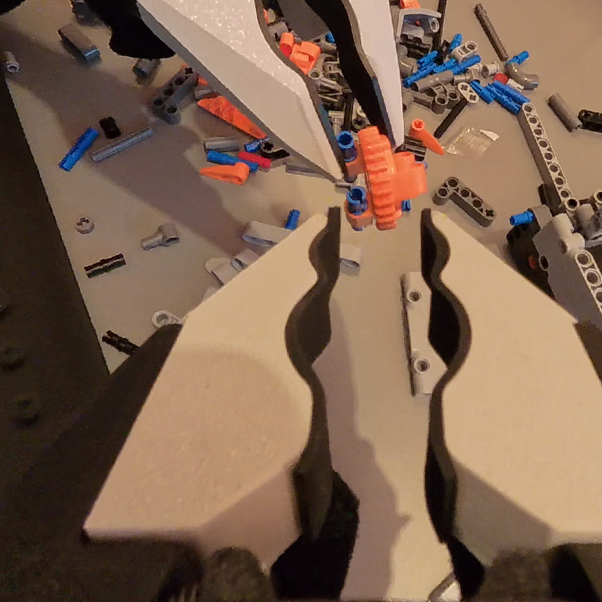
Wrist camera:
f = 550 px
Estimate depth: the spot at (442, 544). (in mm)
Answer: It's 216 millimetres away.
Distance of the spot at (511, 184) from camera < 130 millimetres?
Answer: No.
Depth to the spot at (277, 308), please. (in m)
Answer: Close to 0.099 metres.
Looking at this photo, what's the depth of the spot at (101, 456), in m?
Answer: Roughly 0.077 metres.
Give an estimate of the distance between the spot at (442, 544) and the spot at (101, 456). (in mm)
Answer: Somewhere around 179 millimetres.
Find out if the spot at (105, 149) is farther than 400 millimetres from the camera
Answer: No.
